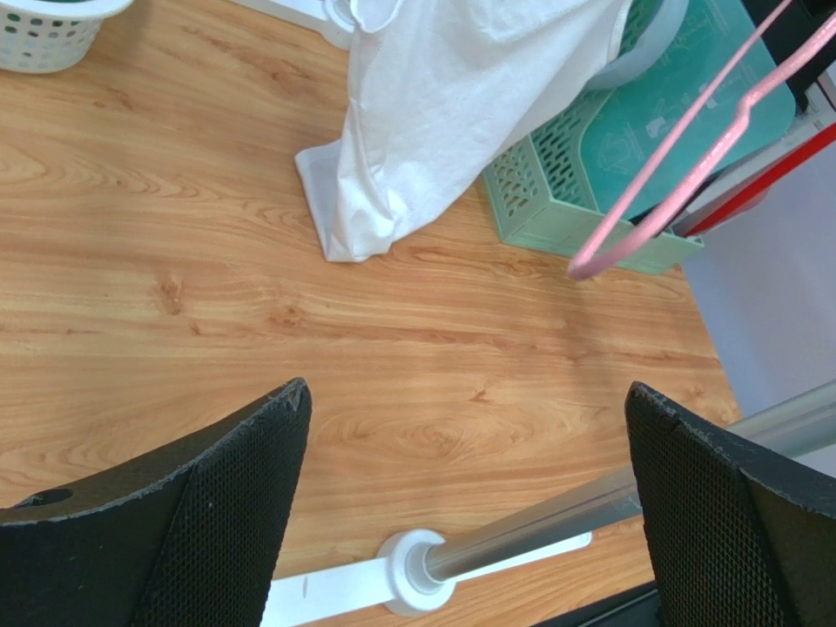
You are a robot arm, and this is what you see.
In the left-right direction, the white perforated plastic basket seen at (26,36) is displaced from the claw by 301 mm to the left.
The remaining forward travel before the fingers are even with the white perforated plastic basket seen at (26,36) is 304 mm.
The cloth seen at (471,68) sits 456 mm from the camera.
